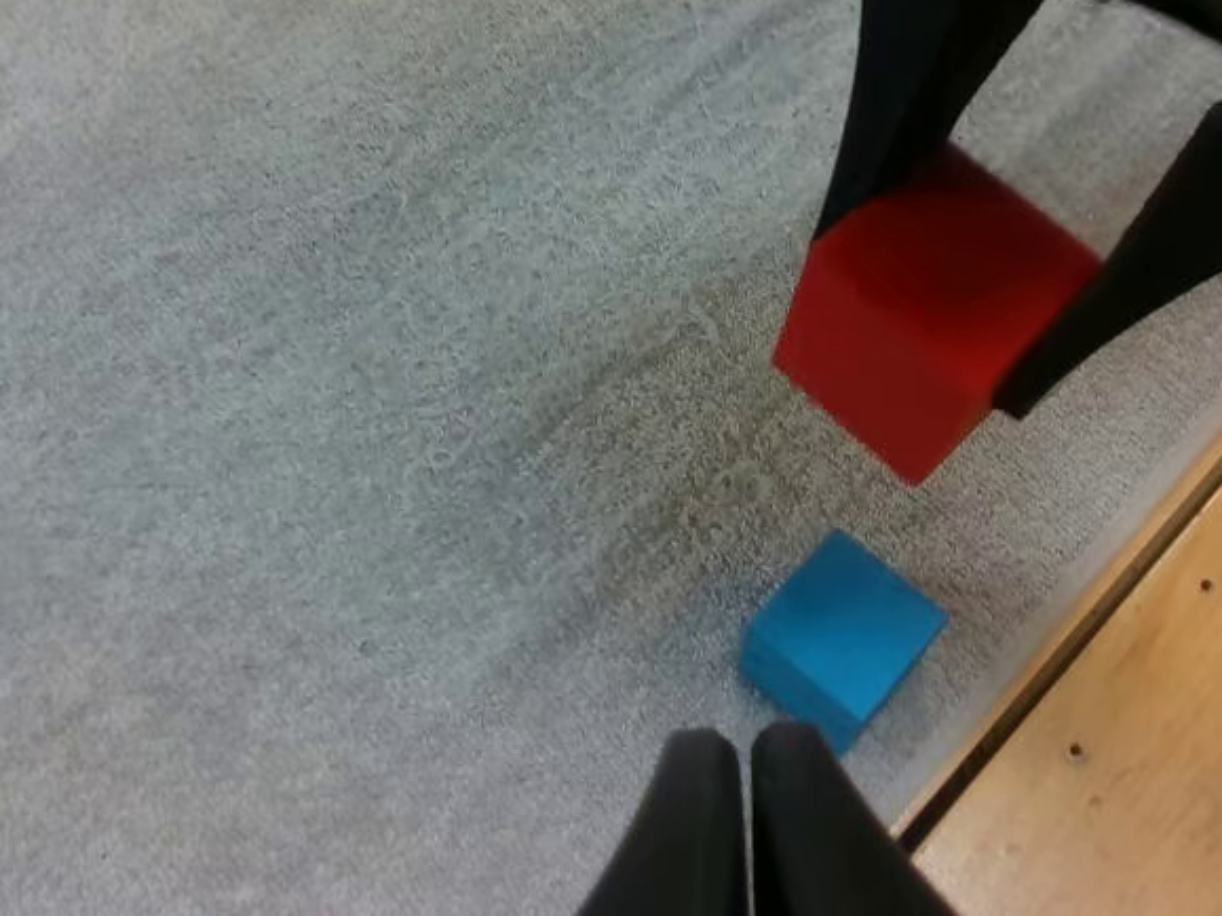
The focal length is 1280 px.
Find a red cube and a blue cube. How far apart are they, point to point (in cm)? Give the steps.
Red cube: pixel (942, 309), depth ≈ 22.4 cm
Blue cube: pixel (843, 634), depth ≈ 33.9 cm
Offset in the image plane ≈ 7.5 cm
Depth offset = 33.9 − 22.4 = 11.5 cm
Total distance = √(offset in the image plane² + depth offset²) = √(7.5² + 11.5²) = 13.7 cm
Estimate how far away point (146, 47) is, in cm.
47.1
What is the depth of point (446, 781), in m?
0.361
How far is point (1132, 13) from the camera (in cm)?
49.4
